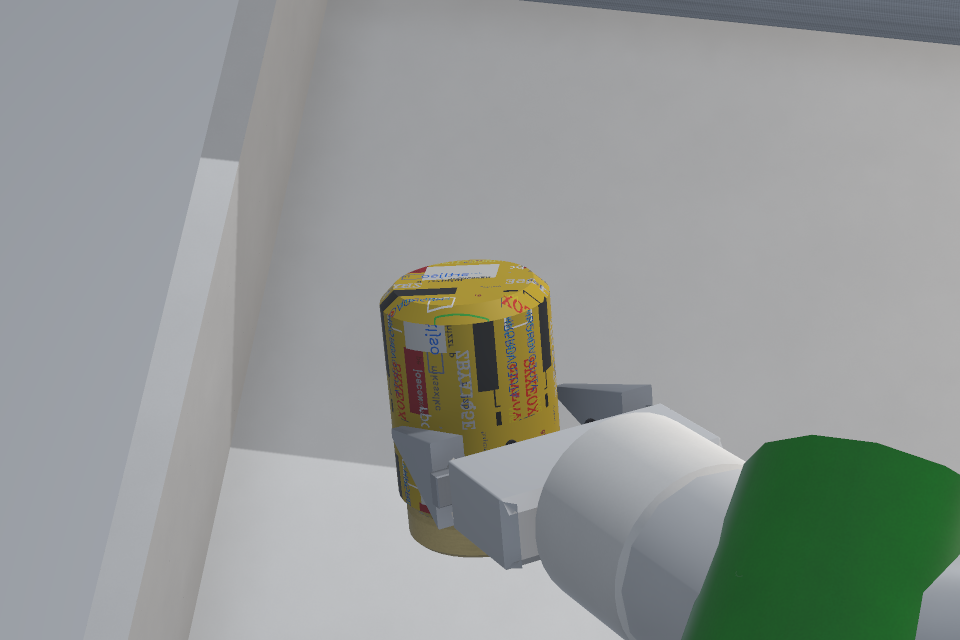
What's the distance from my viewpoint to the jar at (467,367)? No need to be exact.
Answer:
79 cm
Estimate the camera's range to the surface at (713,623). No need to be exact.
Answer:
59 cm
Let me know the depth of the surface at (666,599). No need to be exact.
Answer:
64 cm
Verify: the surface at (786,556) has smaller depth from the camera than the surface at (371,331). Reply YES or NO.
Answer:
YES
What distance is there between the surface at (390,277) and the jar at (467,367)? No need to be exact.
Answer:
36 cm
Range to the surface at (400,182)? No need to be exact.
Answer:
117 cm
